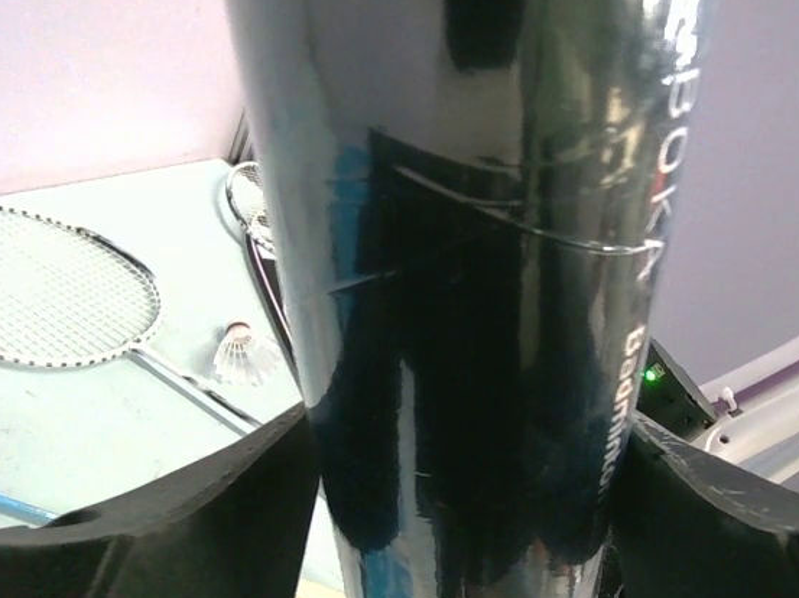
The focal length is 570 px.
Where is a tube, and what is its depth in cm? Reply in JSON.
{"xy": [470, 152], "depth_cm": 5.8}
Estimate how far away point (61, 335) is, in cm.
51.5
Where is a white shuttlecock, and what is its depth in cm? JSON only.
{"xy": [246, 360], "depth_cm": 60.8}
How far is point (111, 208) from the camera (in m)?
0.671
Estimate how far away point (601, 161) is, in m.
0.061
